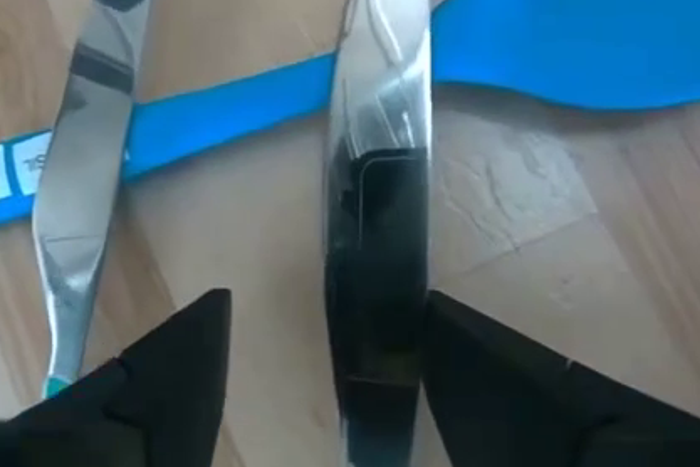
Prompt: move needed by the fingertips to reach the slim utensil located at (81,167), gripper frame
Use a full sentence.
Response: To touch the slim utensil located at (81,167), the robot must shift its gripper 5.0cm left, 2.6cm up and 1.2cm forward.

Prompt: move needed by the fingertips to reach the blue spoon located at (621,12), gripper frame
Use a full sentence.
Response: To touch the blue spoon located at (621,12), the robot must shift its gripper 4.9cm right, 5.6cm up and 0.4cm forward.

